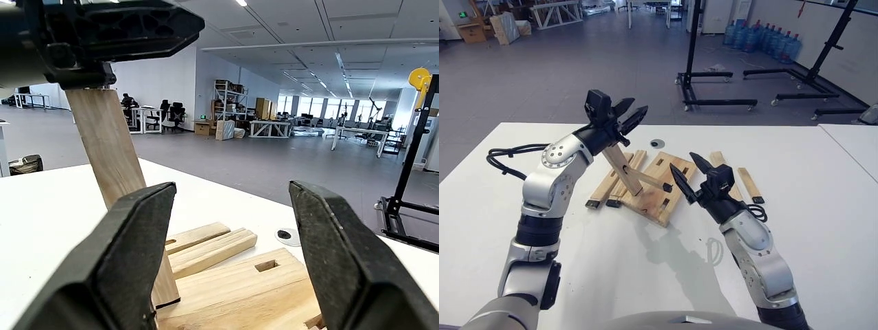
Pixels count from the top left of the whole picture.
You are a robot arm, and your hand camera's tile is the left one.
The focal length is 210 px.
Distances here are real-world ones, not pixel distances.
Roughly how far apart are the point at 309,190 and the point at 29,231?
47.2cm

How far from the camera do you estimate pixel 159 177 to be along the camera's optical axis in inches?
25.46

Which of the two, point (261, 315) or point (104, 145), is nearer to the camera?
point (104, 145)

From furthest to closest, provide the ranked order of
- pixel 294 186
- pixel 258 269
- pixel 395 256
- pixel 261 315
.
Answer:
1. pixel 258 269
2. pixel 261 315
3. pixel 294 186
4. pixel 395 256

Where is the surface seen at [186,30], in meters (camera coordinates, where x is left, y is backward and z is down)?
(0.023, -0.118, -0.082)

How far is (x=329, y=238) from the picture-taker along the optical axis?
0.207 feet

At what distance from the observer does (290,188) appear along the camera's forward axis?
0.099m

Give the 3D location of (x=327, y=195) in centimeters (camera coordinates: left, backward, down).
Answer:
(-3.4, -7.2, 0.7)

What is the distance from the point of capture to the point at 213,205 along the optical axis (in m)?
0.493

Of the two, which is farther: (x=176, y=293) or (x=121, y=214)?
(x=176, y=293)

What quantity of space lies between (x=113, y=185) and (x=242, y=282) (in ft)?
0.600

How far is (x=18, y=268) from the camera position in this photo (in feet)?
0.907

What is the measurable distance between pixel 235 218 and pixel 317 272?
376mm

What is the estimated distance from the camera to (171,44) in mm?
119

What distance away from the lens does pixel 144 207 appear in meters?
0.072

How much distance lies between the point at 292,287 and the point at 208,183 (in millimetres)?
420

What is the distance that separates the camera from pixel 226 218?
43.8cm

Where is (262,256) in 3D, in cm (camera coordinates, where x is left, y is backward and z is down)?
(-4.8, -29.3, 11.4)

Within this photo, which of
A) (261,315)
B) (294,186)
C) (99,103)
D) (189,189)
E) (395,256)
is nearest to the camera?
(395,256)

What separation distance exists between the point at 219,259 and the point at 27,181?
1.920ft

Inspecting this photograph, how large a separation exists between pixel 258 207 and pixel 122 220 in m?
0.450

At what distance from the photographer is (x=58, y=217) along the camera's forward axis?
402 millimetres

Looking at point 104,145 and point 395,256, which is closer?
point 395,256
